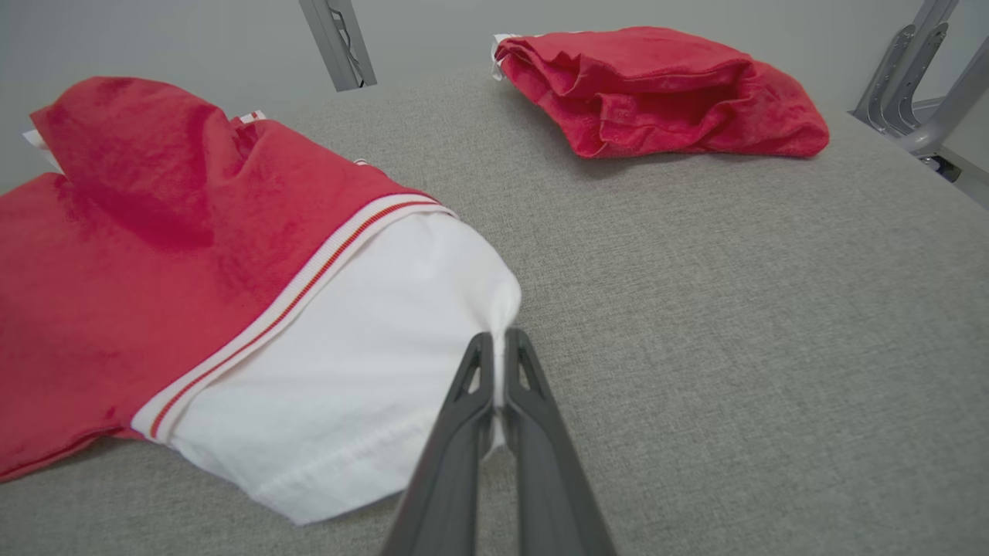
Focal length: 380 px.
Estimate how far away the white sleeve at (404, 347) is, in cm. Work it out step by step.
Physical size ≈ 11.0 cm
Opposite edges: (244, 492), (502, 260)
Size in the image = √((502 − 244)² + (492 − 260)²) = 347 px
Depth = focal length × physical size / size in the image = 380 × 11.0 / 347 = 12.0 cm
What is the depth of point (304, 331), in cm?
13.9
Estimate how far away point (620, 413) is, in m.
0.129
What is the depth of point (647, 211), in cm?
18.4
